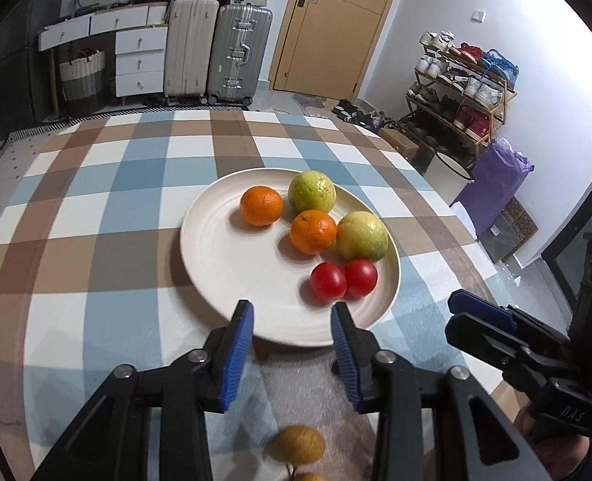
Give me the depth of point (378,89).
It's 8.2 feet away.
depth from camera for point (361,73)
Close to 8.4 feet.
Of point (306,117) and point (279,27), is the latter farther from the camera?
Yes.
